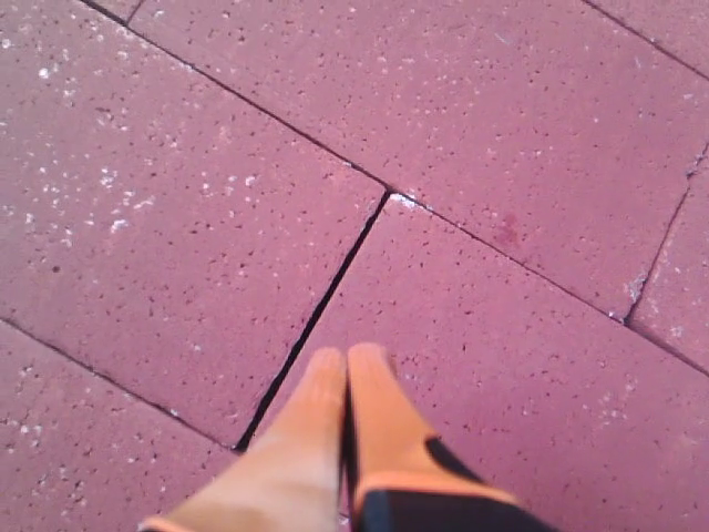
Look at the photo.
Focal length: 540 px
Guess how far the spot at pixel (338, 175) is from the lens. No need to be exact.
approximately 226 mm

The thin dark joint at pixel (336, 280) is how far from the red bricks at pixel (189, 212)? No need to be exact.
approximately 64 mm

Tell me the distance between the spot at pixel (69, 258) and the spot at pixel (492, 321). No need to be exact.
approximately 168 mm

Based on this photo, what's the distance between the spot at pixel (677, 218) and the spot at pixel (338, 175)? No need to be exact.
approximately 149 mm

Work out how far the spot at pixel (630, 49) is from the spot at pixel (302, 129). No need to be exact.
approximately 152 mm

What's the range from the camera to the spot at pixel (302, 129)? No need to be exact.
approximately 227 mm

